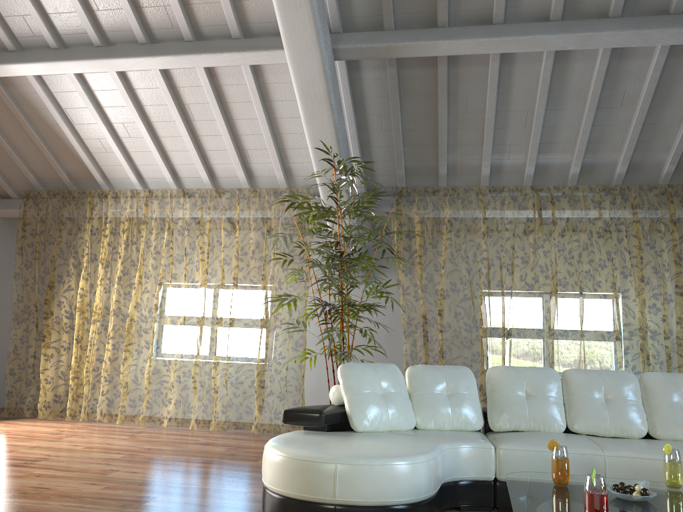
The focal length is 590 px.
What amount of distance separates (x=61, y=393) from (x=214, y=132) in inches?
474

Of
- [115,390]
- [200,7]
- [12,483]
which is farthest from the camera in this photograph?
[115,390]

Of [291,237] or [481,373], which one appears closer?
[291,237]

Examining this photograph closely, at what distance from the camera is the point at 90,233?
15.4m

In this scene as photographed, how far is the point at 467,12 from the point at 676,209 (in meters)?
7.83

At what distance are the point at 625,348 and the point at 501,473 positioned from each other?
27.1 ft

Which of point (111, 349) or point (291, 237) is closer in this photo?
point (291, 237)

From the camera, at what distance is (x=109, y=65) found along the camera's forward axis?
5.13 m

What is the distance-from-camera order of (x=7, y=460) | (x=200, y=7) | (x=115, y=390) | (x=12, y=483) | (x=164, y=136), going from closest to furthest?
(x=12, y=483) < (x=7, y=460) < (x=200, y=7) < (x=164, y=136) < (x=115, y=390)

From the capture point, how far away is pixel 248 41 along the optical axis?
194 inches

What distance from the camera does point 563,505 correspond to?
2.22m

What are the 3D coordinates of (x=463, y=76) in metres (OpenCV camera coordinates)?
(1.06, -1.56, 5.12)

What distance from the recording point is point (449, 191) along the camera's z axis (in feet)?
40.2

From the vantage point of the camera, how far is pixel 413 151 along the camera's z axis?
591cm

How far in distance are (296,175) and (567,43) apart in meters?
3.00

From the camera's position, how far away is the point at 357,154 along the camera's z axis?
233 inches

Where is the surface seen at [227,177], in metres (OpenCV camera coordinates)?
(-1.26, -0.87, 6.53)

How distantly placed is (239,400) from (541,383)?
10.7m

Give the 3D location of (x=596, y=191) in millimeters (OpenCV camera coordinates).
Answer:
(4815, -1227, 11163)

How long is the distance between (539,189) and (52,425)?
933cm

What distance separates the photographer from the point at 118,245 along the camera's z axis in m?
15.8

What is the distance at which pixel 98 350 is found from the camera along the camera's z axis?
50.2ft

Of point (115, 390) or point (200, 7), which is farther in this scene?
point (115, 390)
